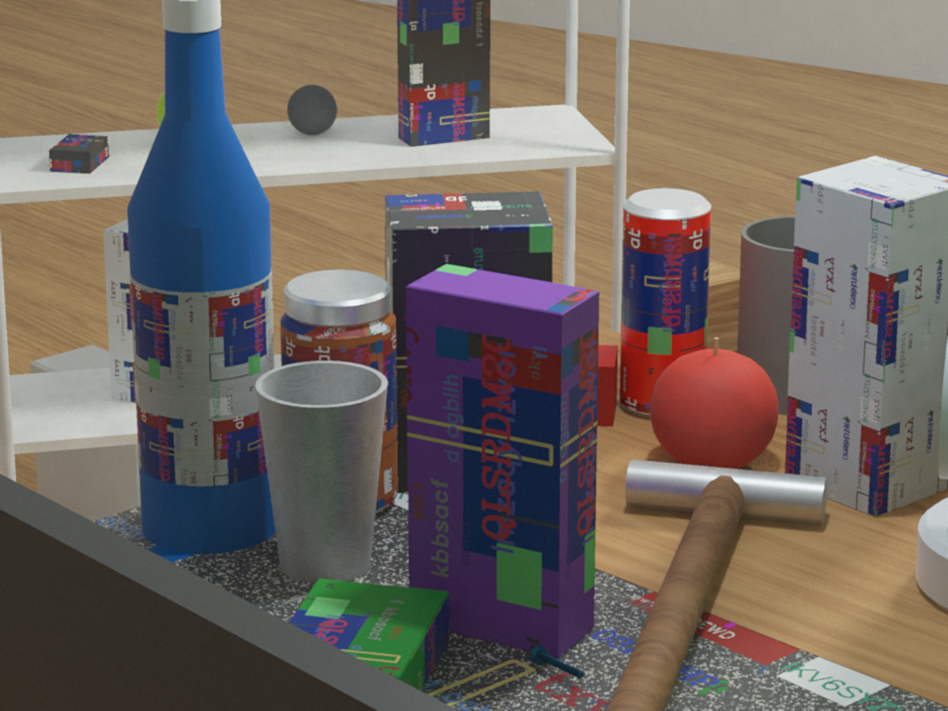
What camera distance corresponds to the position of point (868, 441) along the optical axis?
1.530 metres

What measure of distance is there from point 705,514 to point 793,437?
0.385ft

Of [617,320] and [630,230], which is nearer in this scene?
[630,230]

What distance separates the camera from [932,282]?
1518 millimetres

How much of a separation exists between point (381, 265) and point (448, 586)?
2.859 metres

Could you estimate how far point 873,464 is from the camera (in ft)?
5.025

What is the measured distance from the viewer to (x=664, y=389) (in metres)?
1.584

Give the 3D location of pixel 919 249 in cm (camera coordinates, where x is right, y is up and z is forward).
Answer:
(24.3, 5.8, 150.2)

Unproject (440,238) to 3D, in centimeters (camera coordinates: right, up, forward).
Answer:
(-1.9, 6.5, 152.5)

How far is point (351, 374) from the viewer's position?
1.475 meters

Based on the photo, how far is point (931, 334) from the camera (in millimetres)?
1529

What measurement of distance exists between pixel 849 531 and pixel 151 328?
1.315 feet

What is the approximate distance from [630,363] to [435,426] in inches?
12.96

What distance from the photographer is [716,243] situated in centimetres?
434.3

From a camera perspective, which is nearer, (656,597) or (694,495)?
(656,597)

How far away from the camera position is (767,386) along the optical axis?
1584 millimetres

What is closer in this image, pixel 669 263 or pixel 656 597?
pixel 656 597
